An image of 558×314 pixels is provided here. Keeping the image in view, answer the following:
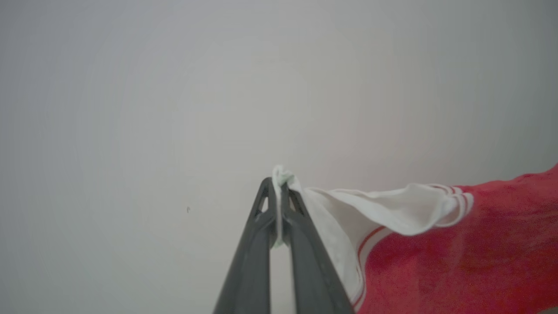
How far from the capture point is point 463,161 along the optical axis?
0.349 metres

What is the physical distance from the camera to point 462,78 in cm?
32.4

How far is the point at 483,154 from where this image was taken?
1.152 feet

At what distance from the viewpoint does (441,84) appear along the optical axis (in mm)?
322

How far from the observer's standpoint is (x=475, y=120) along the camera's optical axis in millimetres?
338

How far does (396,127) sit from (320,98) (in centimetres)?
12.8

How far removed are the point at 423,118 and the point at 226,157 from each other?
30.9cm

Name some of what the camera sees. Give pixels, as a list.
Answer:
- wall (152, 87)

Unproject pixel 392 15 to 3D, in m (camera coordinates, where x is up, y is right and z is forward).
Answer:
(0.206, 0.176, 0.317)

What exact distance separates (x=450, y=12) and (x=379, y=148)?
23.6 cm

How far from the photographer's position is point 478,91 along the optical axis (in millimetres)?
330

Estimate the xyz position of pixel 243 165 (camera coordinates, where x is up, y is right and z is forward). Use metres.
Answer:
(-0.021, -0.048, 0.310)

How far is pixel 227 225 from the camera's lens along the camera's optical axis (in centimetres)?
32.0

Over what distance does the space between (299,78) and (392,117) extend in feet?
0.504

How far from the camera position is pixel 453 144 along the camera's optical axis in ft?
1.117
